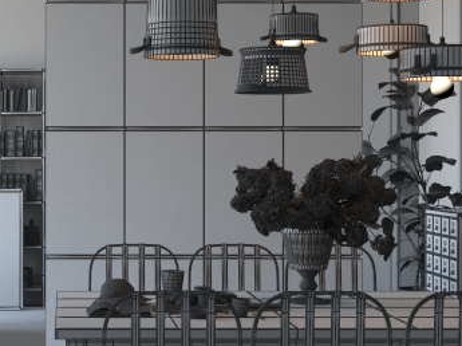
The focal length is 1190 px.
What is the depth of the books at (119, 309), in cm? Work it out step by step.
Edges: (86, 308), (156, 305)
Physical span ≈ 36.6 cm
Apparent span = √((156 − 86)² + (308 − 305)²) = 70 px
Distance from the camera = focal length × physical span ÷ apparent span = 1190 × 36.6 ÷ 70 = 622.2 cm
